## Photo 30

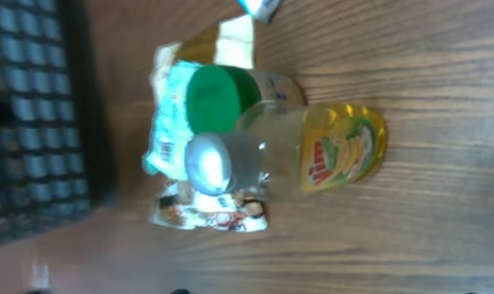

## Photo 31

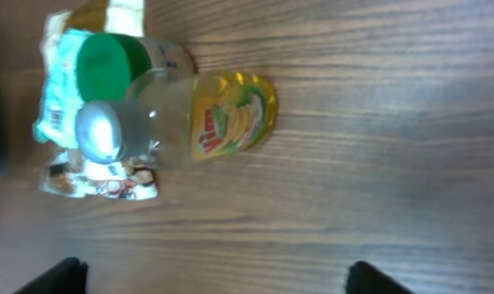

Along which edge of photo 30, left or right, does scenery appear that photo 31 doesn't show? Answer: left
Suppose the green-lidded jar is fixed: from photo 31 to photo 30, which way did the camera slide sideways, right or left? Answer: left
